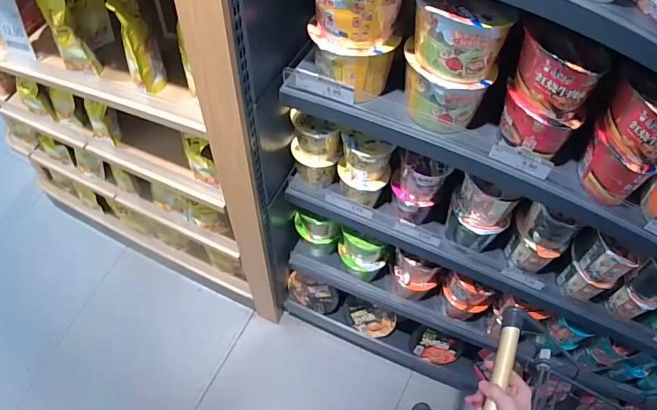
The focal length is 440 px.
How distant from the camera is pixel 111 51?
0.899 metres

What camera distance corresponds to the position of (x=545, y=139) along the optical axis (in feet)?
1.884

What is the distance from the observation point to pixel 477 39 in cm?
50.8

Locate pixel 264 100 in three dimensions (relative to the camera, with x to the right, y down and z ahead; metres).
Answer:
(-0.107, -0.178, 0.723)

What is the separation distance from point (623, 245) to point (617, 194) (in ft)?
0.491

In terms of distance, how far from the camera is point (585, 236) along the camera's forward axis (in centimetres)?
77.0

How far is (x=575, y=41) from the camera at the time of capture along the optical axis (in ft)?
1.656

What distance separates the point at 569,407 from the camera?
115.8 cm

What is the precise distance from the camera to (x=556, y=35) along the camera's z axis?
50.5 cm

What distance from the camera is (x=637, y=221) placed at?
59.5 cm

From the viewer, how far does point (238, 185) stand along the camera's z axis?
842 millimetres

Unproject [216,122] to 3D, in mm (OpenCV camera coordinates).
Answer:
(-186, -140, 709)

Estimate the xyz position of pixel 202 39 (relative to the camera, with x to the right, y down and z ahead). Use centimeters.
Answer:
(-17.1, -23.3, 56.4)
